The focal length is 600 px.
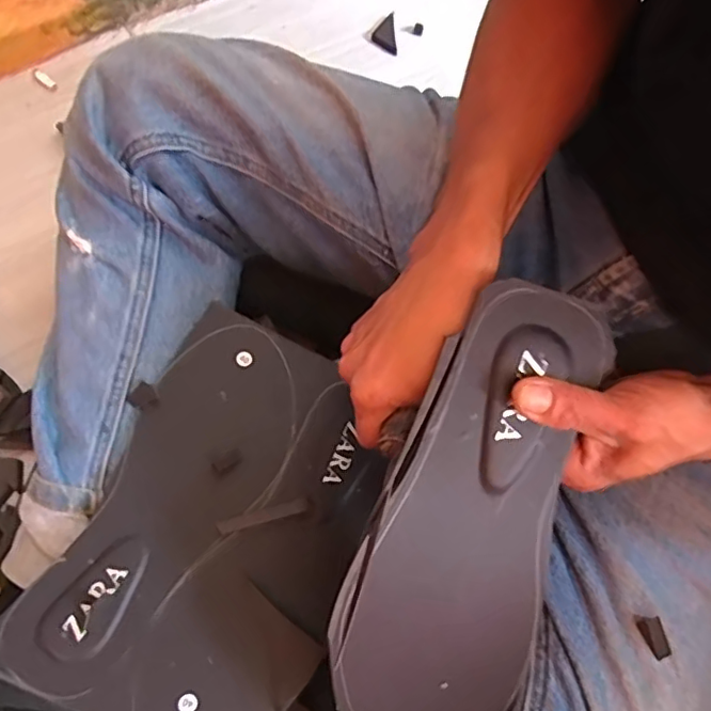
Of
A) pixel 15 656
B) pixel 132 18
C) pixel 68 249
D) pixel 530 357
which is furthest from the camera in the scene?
pixel 132 18

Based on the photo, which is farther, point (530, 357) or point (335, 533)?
point (335, 533)

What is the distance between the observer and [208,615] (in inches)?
14.39

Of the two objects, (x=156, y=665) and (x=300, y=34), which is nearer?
(x=156, y=665)

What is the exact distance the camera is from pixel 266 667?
0.355 meters

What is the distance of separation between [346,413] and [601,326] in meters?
0.188

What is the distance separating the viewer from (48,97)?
25.41 inches

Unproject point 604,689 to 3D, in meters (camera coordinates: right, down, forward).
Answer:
(0.130, 0.174, 0.292)

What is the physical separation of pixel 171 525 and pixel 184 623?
61 millimetres

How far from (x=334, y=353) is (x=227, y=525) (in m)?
0.178

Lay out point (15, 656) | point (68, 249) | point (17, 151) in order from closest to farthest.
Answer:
point (15, 656) < point (68, 249) < point (17, 151)

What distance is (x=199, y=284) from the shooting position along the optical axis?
434 mm

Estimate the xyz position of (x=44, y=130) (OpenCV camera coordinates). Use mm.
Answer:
(-305, -219, 625)

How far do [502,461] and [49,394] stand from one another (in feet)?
1.042

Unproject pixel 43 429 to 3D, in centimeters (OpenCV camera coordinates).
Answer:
(-21.1, 5.2, 41.3)

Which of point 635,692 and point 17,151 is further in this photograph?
point 17,151

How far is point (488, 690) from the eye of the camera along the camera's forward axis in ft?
0.961

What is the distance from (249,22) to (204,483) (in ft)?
1.753

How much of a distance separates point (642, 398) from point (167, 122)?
32.8 cm

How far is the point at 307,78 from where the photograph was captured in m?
0.423

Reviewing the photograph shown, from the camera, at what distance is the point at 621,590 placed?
0.320m

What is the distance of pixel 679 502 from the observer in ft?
1.129

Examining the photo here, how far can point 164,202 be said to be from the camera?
412 mm
